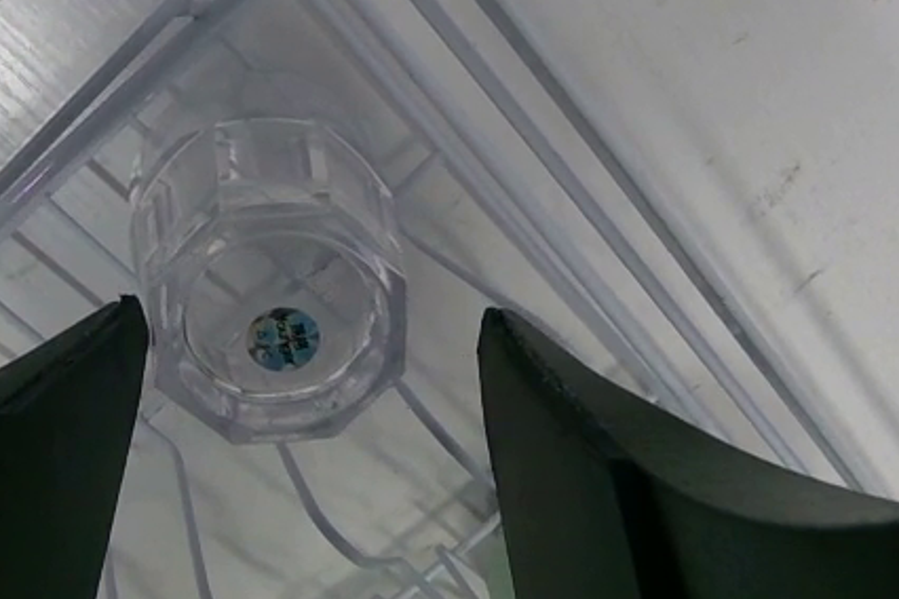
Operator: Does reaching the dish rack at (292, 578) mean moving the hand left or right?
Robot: left
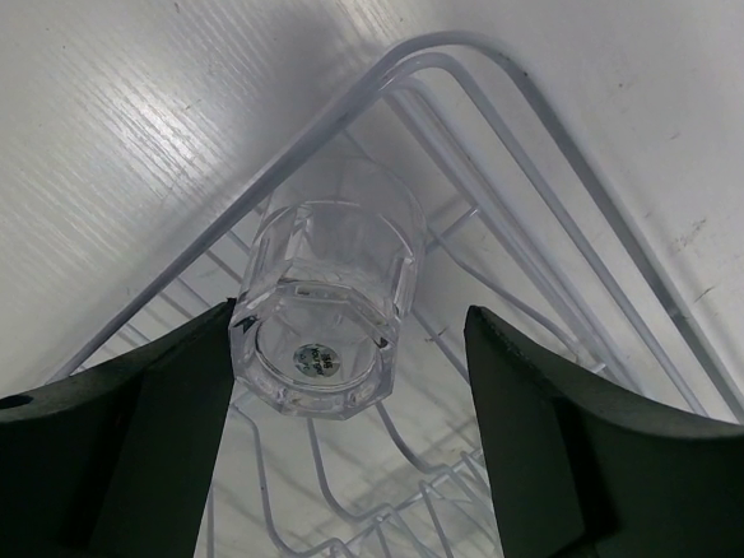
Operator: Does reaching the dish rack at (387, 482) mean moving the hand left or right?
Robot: right
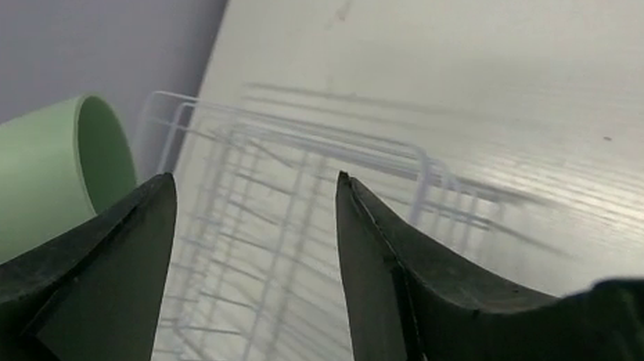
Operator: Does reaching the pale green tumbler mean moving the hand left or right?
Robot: left
